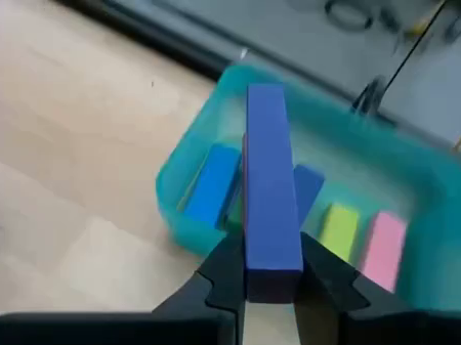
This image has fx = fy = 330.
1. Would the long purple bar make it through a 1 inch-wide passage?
yes
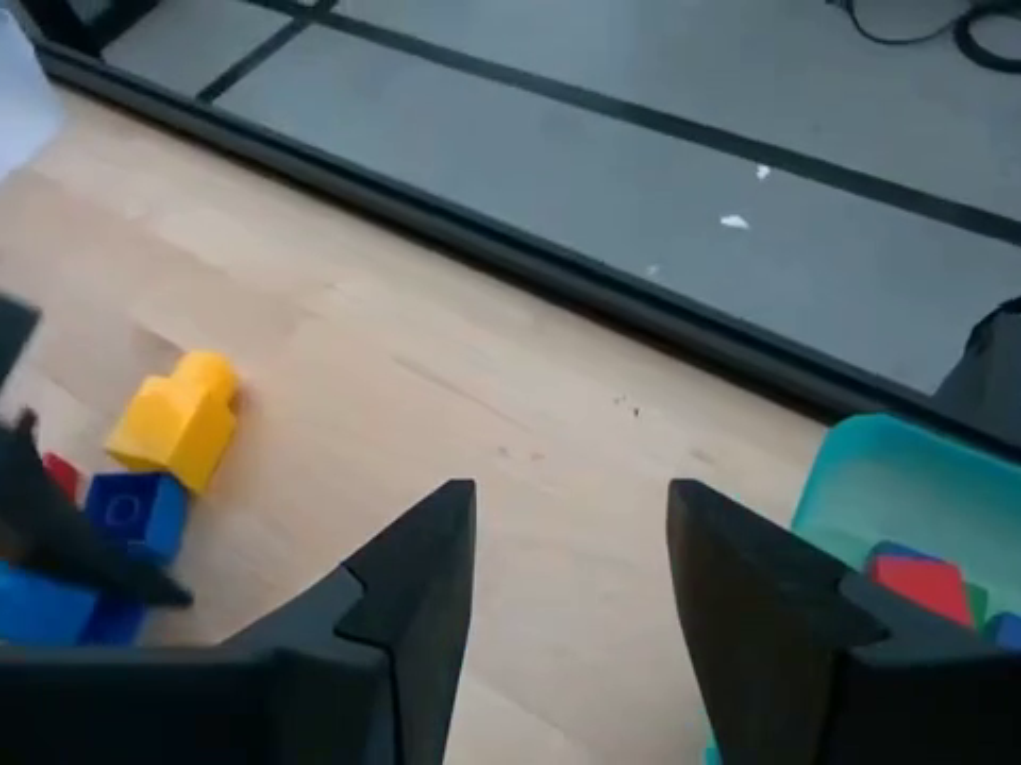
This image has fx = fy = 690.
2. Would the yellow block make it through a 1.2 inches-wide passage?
no
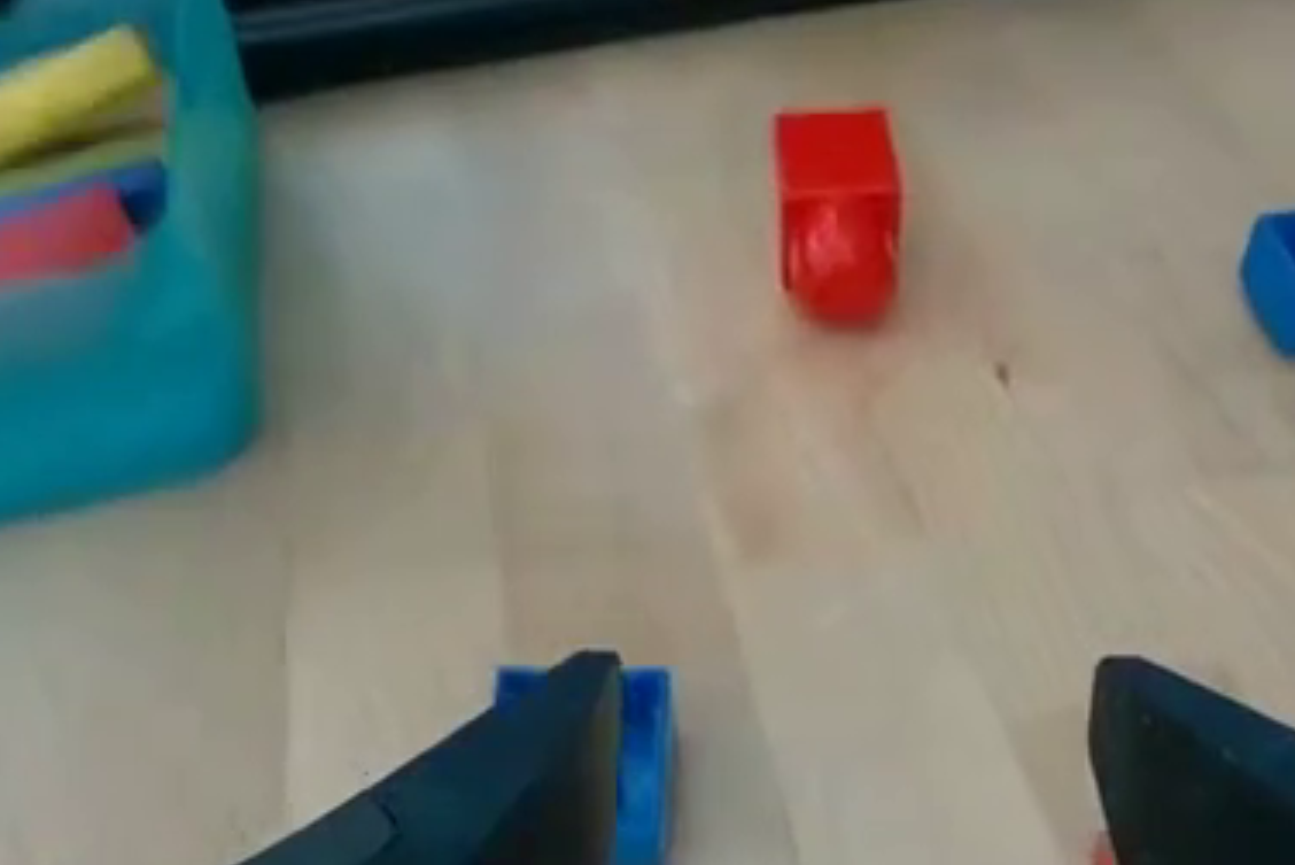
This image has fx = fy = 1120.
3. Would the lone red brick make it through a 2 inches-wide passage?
yes
